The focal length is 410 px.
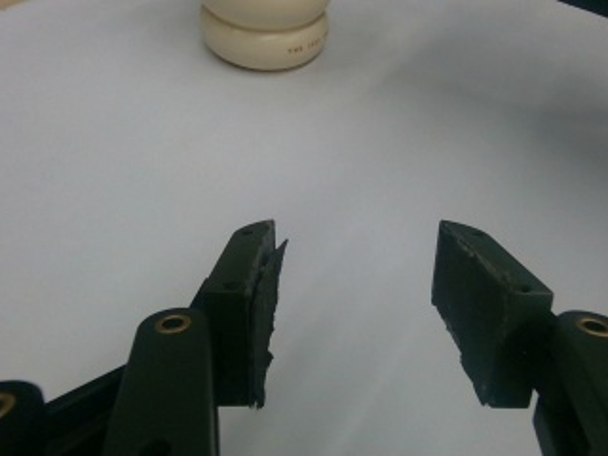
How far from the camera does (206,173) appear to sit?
25.5 cm

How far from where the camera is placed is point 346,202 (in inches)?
9.84

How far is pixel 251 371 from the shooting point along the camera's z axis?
77mm

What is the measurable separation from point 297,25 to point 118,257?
0.200 metres

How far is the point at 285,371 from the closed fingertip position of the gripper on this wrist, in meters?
0.098

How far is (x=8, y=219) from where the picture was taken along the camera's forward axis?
0.743 feet

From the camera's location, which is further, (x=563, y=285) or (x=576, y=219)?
(x=576, y=219)

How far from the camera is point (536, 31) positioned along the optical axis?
1.291 feet

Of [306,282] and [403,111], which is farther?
[403,111]

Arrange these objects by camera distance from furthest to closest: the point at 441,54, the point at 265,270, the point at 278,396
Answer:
the point at 441,54, the point at 278,396, the point at 265,270

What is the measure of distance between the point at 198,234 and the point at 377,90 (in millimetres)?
182

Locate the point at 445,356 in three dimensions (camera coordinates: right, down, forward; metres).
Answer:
(0.069, 0.063, 0.198)

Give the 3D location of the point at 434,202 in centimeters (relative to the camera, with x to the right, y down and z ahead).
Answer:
(8.1, -1.6, 25.5)

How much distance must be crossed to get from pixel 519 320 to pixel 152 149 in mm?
244

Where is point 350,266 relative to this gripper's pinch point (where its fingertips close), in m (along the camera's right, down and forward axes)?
(0.011, 0.014, 0.111)

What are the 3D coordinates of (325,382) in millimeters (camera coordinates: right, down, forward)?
(10, 70, 187)

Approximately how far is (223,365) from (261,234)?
32 millimetres

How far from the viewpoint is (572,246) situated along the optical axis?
9.57 inches

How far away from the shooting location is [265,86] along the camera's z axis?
1.018 feet

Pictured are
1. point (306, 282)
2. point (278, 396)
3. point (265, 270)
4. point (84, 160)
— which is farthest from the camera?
point (84, 160)

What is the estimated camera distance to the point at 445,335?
0.204 m

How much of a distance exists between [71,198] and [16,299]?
0.063 meters

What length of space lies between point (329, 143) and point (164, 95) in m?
0.123

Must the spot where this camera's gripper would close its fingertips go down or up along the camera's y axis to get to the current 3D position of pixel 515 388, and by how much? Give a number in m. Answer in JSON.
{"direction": "down", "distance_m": 0.023}

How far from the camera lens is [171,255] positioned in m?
0.220

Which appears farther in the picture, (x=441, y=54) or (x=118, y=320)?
(x=441, y=54)

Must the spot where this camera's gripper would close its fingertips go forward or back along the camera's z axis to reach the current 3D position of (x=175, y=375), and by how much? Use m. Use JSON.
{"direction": "back", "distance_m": 0.054}
